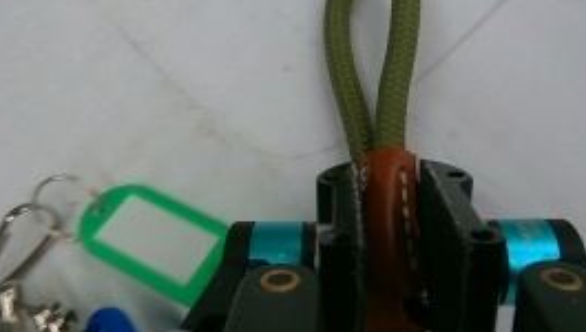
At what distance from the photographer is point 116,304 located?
12.5cm

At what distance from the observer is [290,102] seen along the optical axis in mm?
134

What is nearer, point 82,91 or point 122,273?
point 122,273

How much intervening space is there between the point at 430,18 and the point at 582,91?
0.045 m

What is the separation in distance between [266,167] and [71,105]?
0.065m

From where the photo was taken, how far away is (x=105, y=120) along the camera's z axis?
0.146 meters

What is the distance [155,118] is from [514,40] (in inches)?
4.00

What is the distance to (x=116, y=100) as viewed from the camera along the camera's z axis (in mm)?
147

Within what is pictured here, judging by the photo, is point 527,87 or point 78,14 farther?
point 78,14

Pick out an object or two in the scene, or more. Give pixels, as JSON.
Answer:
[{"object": "olive cord strap", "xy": [377, 54]}]

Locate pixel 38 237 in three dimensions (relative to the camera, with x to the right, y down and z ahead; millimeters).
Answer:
(-69, 20, 137)

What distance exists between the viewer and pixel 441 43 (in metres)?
0.130

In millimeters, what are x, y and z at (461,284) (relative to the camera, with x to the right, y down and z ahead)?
(26, 18, 71)

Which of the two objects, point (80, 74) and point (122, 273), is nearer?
point (122, 273)

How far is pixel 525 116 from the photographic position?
0.117 metres

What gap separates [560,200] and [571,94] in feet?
0.095

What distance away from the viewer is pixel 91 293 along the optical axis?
0.418 ft

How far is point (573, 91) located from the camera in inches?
4.60
